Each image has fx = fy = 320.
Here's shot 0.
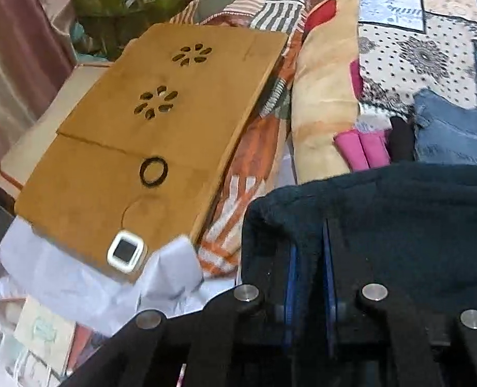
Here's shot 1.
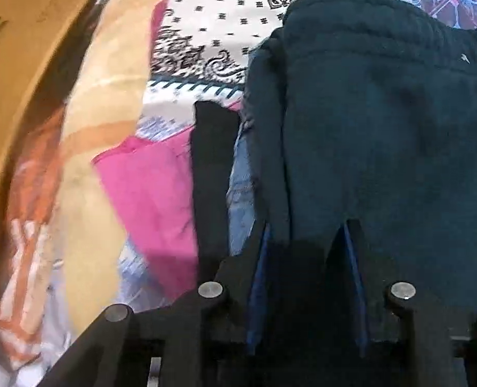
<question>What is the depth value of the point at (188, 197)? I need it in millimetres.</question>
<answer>It's roughly 192 mm from the lens.</answer>
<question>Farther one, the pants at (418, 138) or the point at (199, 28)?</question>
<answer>the point at (199, 28)</answer>
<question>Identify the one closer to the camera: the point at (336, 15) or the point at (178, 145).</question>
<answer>Should be the point at (336, 15).</answer>
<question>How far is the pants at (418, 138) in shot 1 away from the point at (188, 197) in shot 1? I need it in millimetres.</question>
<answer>132 mm or so.</answer>
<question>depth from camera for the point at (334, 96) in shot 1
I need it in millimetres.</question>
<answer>128 mm or so.</answer>
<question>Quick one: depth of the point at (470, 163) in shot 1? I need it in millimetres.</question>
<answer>I'd say 116 mm.</answer>
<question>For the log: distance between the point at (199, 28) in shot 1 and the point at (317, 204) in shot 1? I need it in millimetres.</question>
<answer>Best guess: 193 mm.</answer>
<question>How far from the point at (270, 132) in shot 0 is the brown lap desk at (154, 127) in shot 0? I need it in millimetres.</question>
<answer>About 182 mm.</answer>
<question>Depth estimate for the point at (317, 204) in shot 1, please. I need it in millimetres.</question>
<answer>Its depth is about 119 mm.</answer>
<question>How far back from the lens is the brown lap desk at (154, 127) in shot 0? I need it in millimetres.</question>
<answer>The camera is 473 mm from the brown lap desk at (154, 127) in shot 0.</answer>
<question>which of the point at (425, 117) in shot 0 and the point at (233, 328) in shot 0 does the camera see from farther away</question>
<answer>The point at (425, 117) in shot 0, it's more distant.</answer>
